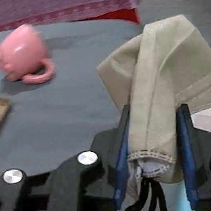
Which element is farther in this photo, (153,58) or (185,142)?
(153,58)

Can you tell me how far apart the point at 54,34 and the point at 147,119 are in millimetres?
423

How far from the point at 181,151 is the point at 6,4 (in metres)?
1.279

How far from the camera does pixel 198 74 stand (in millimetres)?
124

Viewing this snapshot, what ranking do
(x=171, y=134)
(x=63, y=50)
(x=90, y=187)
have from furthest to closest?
(x=63, y=50)
(x=171, y=134)
(x=90, y=187)

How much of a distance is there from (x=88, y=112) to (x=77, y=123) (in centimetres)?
2.3

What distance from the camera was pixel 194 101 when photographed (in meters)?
0.129

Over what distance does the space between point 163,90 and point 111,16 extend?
1.298 metres

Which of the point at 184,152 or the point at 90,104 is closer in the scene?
the point at 184,152

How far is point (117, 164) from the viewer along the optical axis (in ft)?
0.277

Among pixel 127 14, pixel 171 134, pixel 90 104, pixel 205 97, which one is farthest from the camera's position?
pixel 127 14

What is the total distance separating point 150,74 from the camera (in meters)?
0.114

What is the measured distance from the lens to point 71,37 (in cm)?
47.1

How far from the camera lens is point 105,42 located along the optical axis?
1.454 ft

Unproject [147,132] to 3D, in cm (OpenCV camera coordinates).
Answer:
(1.7, 1.1, 9.9)

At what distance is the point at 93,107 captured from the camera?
1.061 ft

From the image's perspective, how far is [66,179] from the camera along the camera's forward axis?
0.075 m

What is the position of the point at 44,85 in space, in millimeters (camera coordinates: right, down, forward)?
(-95, -27, 378)

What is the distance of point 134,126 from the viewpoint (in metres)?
0.102

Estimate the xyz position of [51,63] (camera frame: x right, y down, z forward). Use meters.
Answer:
(-0.089, -0.066, 0.400)

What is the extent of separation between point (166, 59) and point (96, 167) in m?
0.065
